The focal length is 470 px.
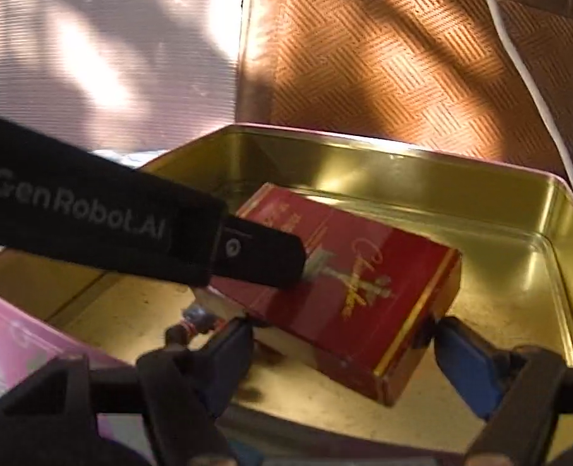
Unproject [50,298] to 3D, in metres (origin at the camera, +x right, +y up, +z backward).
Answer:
(-0.133, -0.036, -0.240)

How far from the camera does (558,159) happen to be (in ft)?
1.38

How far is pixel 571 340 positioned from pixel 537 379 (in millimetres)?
206

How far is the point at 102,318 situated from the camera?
258 mm

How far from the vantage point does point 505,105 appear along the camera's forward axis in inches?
15.82

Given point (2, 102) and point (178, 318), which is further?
point (2, 102)

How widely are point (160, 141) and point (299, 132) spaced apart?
0.505 feet

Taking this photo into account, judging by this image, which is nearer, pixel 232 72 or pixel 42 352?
pixel 42 352

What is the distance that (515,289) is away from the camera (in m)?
0.31

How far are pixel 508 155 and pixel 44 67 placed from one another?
49.1 cm

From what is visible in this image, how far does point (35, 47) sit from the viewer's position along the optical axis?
42.9 cm

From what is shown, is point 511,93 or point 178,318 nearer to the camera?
point 178,318

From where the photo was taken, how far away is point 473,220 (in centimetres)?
38.3

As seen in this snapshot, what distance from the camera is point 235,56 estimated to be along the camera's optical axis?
0.42 m

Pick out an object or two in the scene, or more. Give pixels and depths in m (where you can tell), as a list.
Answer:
- red box (372, 289)
- open gold tin (561, 226): 0.327 m

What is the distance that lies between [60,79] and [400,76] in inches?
13.65

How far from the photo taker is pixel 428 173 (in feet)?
1.25

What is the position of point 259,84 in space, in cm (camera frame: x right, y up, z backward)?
(-2.6, 13.5, -42.0)
